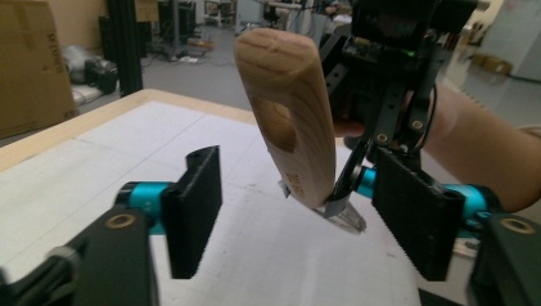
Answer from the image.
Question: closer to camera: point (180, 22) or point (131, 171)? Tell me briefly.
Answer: Point (131, 171) is nearer the lens.

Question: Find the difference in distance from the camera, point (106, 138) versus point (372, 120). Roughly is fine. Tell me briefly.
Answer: That's about 26 centimeters.

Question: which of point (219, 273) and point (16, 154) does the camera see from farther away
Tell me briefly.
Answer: Point (16, 154) lies farther out.

